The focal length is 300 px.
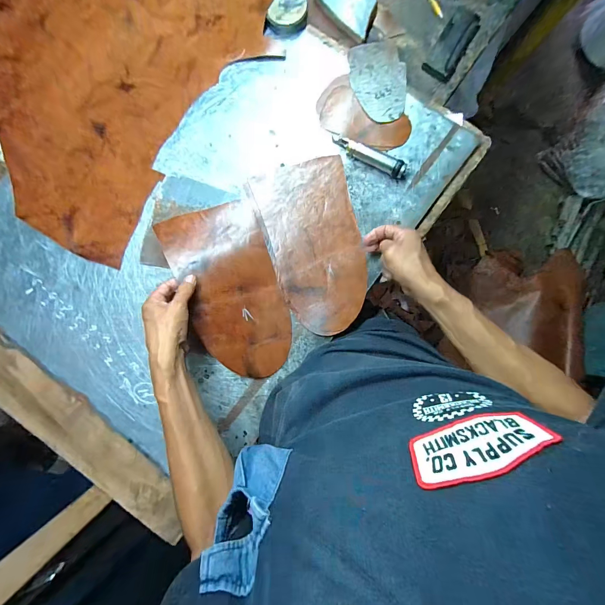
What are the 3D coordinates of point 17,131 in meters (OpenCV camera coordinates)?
(-0.505, -0.302, 0.538)

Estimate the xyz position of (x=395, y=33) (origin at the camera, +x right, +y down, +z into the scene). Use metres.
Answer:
(0.180, -0.519, 0.588)

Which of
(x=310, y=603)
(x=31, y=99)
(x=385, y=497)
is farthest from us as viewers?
(x=31, y=99)

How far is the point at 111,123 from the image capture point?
54.3cm

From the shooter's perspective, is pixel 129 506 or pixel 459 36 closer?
pixel 129 506

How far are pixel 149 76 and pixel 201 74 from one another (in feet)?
0.307

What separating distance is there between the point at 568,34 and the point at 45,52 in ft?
7.698

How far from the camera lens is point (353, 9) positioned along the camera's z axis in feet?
1.905

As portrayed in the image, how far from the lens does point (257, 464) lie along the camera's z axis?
286mm

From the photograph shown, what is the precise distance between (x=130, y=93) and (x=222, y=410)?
1.916ft

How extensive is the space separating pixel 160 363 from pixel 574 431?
0.394 m

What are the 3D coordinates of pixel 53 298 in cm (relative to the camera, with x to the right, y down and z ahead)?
(-42.0, -0.6, 51.3)

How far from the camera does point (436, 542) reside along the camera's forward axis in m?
0.155

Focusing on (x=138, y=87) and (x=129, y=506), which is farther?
(x=138, y=87)

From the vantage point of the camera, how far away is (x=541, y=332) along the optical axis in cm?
121.3

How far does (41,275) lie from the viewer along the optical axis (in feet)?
1.704

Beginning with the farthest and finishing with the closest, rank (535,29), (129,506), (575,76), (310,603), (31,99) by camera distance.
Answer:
1. (575,76)
2. (535,29)
3. (31,99)
4. (129,506)
5. (310,603)

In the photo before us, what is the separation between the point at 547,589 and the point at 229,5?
821mm

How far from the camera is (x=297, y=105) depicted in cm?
55.0

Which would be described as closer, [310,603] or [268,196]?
[310,603]

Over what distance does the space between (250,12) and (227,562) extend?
798mm

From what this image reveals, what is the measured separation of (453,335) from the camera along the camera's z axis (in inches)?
15.40

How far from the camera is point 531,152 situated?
1535mm
